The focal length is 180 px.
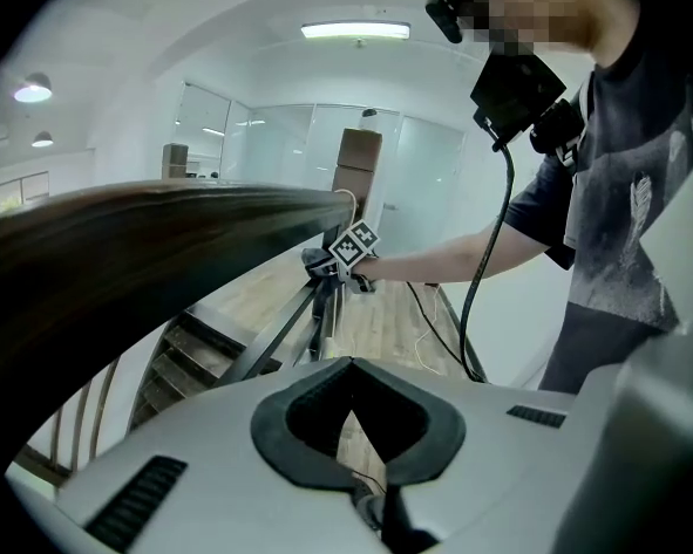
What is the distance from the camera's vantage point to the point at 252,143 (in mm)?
2297

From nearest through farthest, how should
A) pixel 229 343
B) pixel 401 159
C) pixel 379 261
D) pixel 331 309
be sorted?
pixel 379 261, pixel 331 309, pixel 229 343, pixel 401 159

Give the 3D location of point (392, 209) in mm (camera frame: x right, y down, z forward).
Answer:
(629, -941, 2302)

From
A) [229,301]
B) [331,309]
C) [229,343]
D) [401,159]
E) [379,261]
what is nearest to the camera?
[379,261]

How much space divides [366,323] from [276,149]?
2809mm

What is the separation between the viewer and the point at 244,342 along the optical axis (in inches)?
42.04

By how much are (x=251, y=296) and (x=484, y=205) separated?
2.617 meters

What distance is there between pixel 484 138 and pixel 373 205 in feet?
5.892

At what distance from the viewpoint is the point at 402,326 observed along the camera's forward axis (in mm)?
1632

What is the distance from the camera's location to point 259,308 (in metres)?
1.443

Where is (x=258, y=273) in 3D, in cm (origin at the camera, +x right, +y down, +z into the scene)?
(-104.2, -3.9, 198.2)

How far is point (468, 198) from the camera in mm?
1944

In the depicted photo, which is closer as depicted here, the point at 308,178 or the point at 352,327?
the point at 352,327

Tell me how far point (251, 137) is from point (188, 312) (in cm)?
281.8

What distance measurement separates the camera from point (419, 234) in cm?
235.8

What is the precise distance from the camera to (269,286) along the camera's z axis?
178.6cm

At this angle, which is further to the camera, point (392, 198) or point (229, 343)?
point (392, 198)

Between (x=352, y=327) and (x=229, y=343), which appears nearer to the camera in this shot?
(x=229, y=343)

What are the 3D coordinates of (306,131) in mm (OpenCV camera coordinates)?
(-586, -2090, 2086)

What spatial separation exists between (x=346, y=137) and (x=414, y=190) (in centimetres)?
193.8

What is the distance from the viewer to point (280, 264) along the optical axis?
7.654 feet

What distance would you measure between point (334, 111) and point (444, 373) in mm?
3246

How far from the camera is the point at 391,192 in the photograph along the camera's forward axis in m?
2.216
